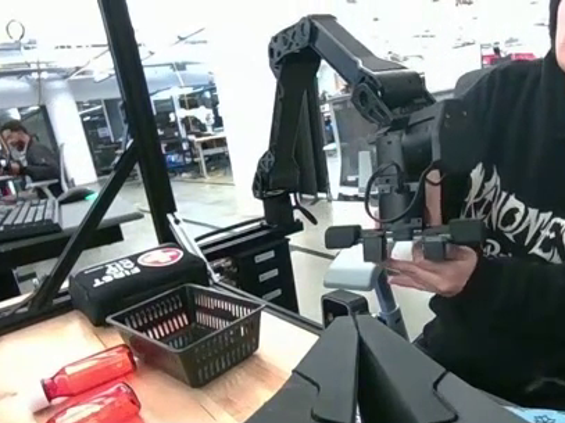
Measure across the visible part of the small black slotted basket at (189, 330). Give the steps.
Real span ~ 15.1 cm
Edges: (139, 357), (263, 305)
Span in the image = sqrt((263 - 139)**2 + (357 - 305)**2) = 134 px
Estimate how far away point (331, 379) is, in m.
0.071
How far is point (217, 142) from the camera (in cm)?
401.6
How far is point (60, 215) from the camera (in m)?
1.173
